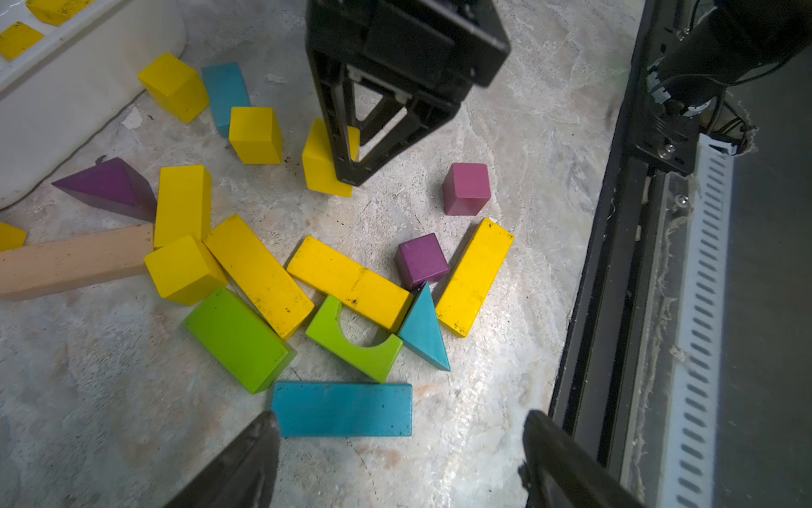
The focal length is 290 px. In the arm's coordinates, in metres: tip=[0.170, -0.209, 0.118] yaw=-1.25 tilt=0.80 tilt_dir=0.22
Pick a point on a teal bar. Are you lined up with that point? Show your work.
Teal bar: at (343, 409)
Going straight down, the gripper lands at: (386, 391)
Gap right in the image ≈ -0.028 m
Gap up in the image ≈ -0.010 m
Image right, in the arm's axes = (cos(yaw), sin(yaw)) = (cos(-1.25), sin(-1.25)) = (0.315, -0.949)
Image up, in the arm's axes = (-sin(yaw), cos(yaw)) = (0.949, 0.315)
Move = gap right × image right + gap up × image up = -0.028 × (0.315, -0.949) + (-0.010) × (0.949, 0.315) = (-0.018, 0.023) m
Goal = tip + move = (0.170, -0.209) + (-0.018, 0.023) = (0.152, -0.186) m
Distance to move = √((-0.018)² + 0.023²) = 0.029 m
Lined up (within 0.02 m)? 0.029 ≥ 0.02, so no
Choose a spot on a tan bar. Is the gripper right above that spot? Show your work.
Tan bar: at (74, 261)
Going straight down, the gripper lands at: (386, 391)
Gap right in the image ≈ -0.206 m
Gap up in the image ≈ 0.075 m
Image right, in the arm's axes = (cos(yaw), sin(yaw)) = (cos(-1.25), sin(-1.25)) = (0.315, -0.949)
Image up, in the arm's axes = (-sin(yaw), cos(yaw)) = (0.949, 0.315)
Move = gap right × image right + gap up × image up = -0.206 × (0.315, -0.949) + 0.075 × (0.949, 0.315) = (0.006, 0.219) m
Goal = tip + move = (0.170, -0.209) + (0.006, 0.219) = (0.176, 0.010) m
Distance to move = √(0.006² + 0.219²) = 0.219 m
Lined up (within 0.02 m)? 0.219 ≥ 0.02, so no
